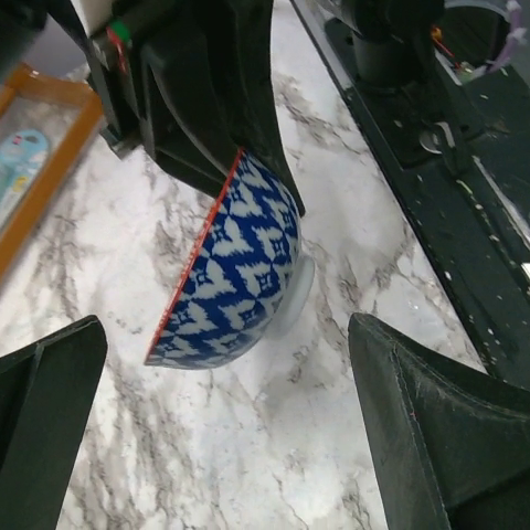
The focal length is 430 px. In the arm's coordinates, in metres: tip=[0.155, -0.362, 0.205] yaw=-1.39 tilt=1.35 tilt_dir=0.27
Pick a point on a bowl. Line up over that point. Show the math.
Bowl: pixel (237, 265)
Going straight down, the gripper lands at: (331, 405)
Gap right in the picture ≈ 0.000 m
Gap up in the picture ≈ 0.027 m
Picture right, in the arm's axes = (cos(yaw), sin(yaw)) = (cos(-1.39), sin(-1.39)) = (0.180, -0.984)
Picture up, in the arm's axes = (-sin(yaw), cos(yaw)) = (0.984, 0.180)
Move = gap right × picture right + gap up × picture up = 0.000 × (0.180, -0.984) + 0.027 × (0.984, 0.180) = (0.027, 0.005) m
New position = tip + move = (0.155, -0.362) + (0.027, 0.005) = (0.182, -0.357) m
Distance to move = √(0.027² + 0.005²) = 0.027 m
Lined up before moving (within 0.02 m)? 0.027 ≥ 0.02, so no
